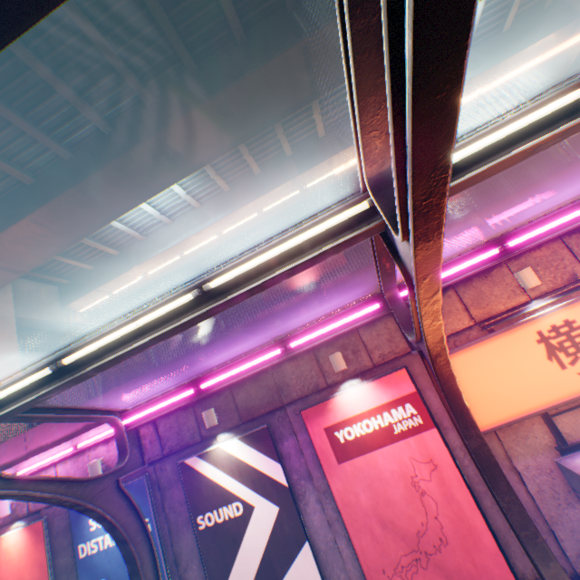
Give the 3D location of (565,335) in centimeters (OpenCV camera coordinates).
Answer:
(546, 91, 575)

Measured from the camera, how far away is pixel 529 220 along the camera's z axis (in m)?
6.61

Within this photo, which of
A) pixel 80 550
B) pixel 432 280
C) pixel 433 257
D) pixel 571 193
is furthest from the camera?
pixel 80 550

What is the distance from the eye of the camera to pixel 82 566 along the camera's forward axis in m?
7.60

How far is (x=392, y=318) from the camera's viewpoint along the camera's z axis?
6.91 m

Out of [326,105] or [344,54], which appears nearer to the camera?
[344,54]

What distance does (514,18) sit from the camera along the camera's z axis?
1254 centimetres

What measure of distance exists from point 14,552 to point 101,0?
1519 centimetres

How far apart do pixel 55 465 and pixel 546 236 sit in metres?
13.7

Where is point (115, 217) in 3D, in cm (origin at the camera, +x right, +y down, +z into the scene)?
(-706, -292, 1173)

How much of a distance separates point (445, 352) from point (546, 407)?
3.16 m

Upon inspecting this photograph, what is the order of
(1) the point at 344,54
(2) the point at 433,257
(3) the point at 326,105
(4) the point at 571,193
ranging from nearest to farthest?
1. (1) the point at 344,54
2. (2) the point at 433,257
3. (4) the point at 571,193
4. (3) the point at 326,105

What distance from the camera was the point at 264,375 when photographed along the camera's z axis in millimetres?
7461

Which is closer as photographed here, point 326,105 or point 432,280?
point 432,280

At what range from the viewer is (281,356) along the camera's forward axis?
21.3 feet

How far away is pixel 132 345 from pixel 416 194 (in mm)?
3899

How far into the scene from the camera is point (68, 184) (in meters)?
9.93

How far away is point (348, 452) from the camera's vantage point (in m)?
6.48

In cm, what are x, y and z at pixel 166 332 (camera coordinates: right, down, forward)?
(-161, 55, 377)

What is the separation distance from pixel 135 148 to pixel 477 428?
11.6 m

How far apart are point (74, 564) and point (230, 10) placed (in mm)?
15889

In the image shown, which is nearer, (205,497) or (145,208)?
(205,497)

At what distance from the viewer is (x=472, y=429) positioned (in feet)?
15.9
